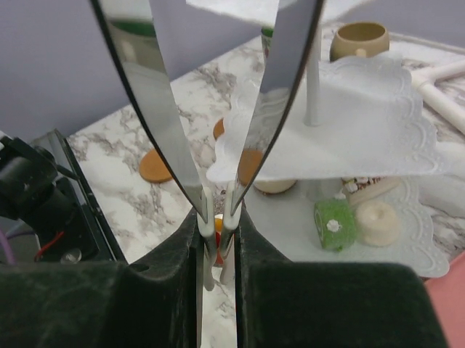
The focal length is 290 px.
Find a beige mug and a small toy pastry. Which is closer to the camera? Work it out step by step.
Beige mug: at (373, 38), depth: about 51.7 cm
Small toy pastry: at (378, 222), depth: about 32.2 cm
Comparison: 32.2 < 51.7
Closer: small toy pastry
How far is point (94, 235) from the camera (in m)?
0.417
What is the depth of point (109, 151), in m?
0.556
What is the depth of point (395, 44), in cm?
62.1
